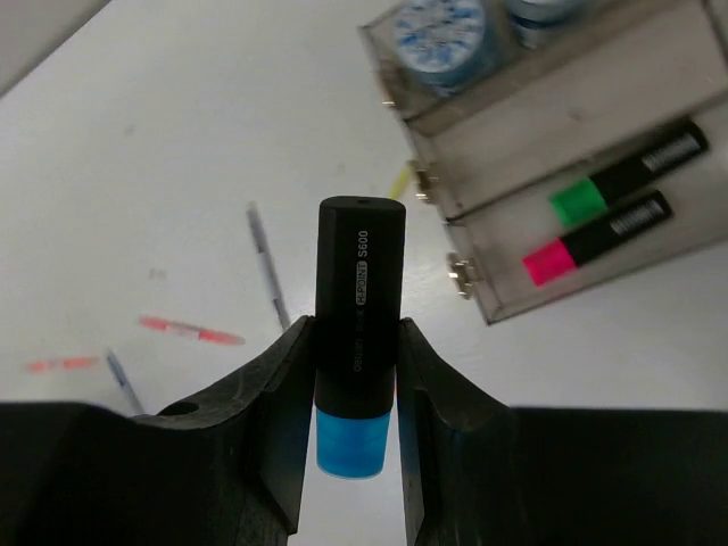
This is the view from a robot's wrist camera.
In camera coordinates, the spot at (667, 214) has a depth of 30.7 cm.
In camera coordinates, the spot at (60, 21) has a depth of 51.0 cm.
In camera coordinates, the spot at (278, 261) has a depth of 44.6 cm.
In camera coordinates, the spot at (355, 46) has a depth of 39.6 cm.
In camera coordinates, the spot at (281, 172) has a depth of 43.6 cm.
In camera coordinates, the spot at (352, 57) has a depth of 39.9 cm.
